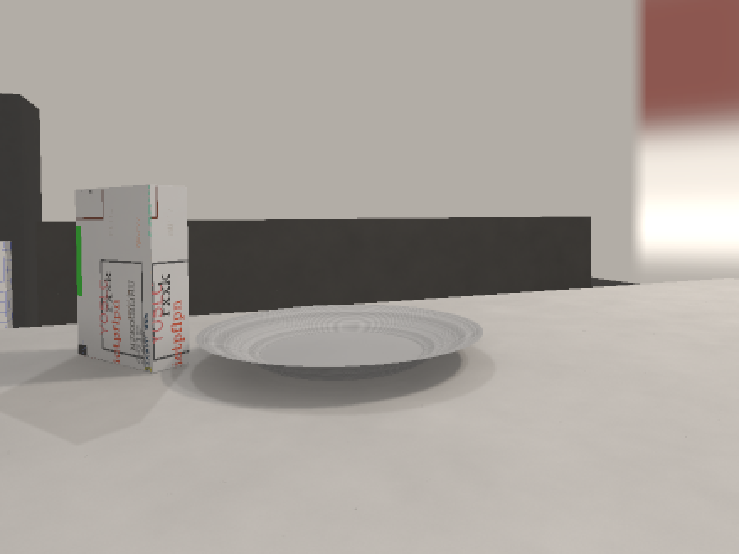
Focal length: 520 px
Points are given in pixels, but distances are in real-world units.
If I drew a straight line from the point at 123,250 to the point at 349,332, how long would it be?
197 mm
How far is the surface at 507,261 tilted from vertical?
0 deg
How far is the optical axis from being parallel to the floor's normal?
84 deg
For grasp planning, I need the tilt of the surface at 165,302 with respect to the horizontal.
90 deg
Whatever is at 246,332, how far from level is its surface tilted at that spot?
22 deg
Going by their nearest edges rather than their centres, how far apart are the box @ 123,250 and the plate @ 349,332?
6 mm
